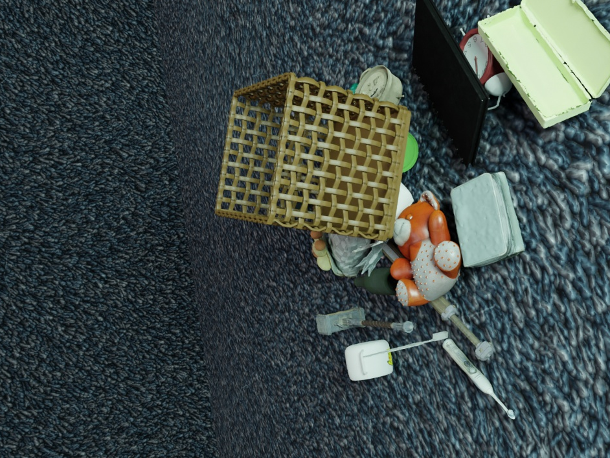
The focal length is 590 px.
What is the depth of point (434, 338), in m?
1.001
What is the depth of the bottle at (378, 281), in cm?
120.9
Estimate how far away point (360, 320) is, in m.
1.182
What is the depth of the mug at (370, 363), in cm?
122.0
